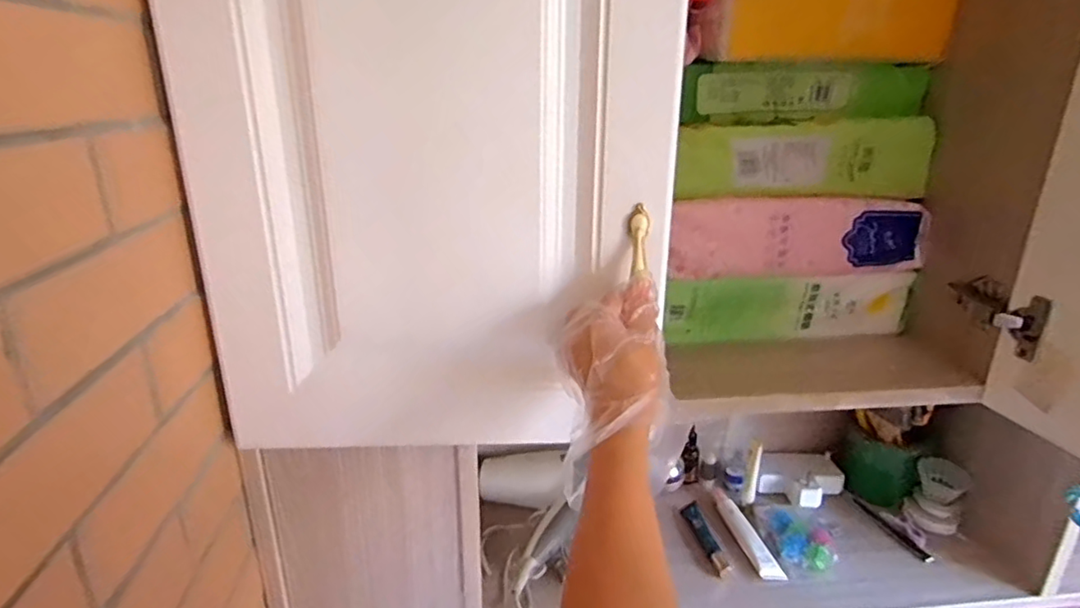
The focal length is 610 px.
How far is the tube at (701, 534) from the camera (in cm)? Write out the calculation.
Edges: (686, 504), (724, 576)
True size ≈ 11.2 cm
Size in the image = √((724 - 686)² + (576 - 504)²) = 81 px
Depth = focal length · true size / size in the image = 610 · 11.2 / 81 = 84.3 cm
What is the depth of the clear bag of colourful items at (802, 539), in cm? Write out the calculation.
Edges: (761, 530), (832, 530)
True size ≈ 9.6 cm
Size in the image = 832 - 761 = 71 px
Depth = focal length · true size / size in the image = 610 · 9.6 / 71 = 82.5 cm
